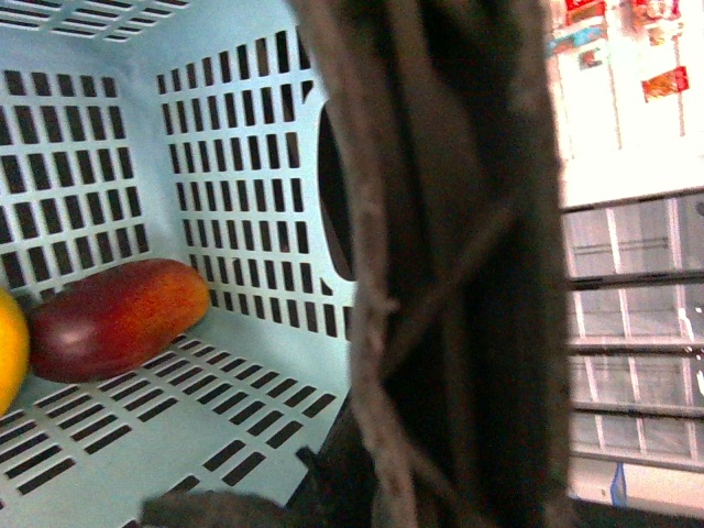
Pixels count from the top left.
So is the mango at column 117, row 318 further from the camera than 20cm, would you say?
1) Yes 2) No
1)
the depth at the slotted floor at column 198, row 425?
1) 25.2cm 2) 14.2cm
1)
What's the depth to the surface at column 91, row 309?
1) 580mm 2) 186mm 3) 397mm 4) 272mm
4)
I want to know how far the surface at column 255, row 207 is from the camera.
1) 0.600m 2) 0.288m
2)
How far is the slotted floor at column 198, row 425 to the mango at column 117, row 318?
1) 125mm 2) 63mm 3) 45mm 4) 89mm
4)
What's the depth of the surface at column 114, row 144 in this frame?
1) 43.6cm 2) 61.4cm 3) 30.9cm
3)
